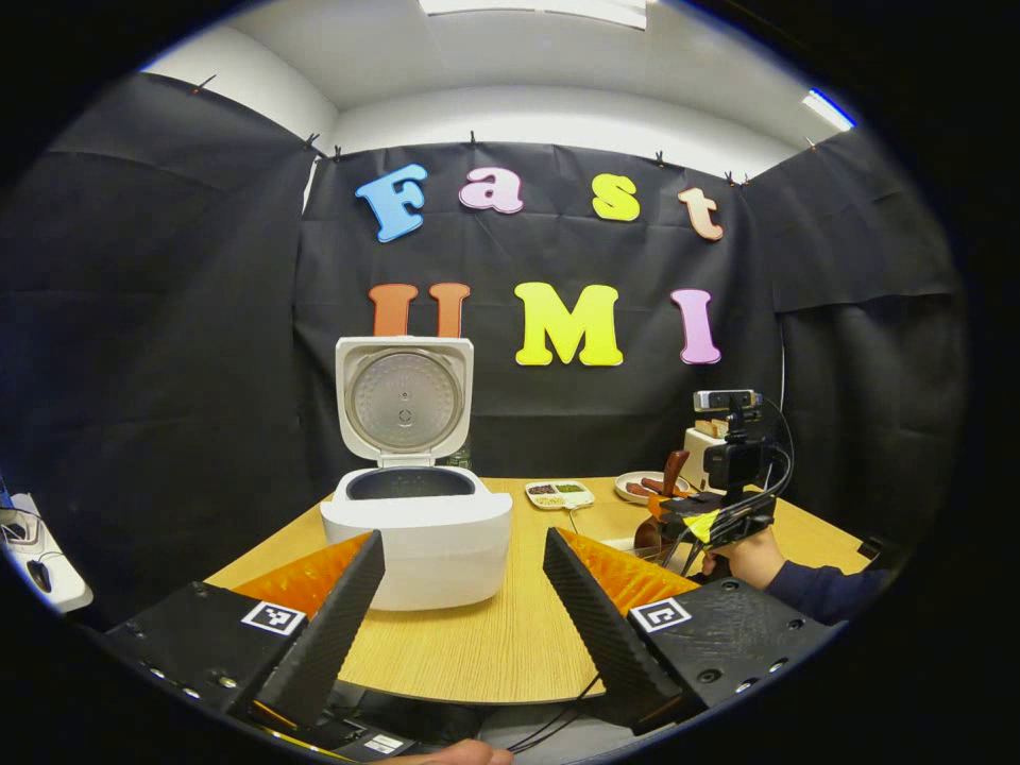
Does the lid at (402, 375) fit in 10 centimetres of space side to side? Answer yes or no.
no
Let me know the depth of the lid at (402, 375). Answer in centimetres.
approximately 53.3 centimetres
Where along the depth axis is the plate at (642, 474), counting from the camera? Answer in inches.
approximately 31.5 inches
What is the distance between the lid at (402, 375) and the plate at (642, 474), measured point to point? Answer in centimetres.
approximately 68.7 centimetres
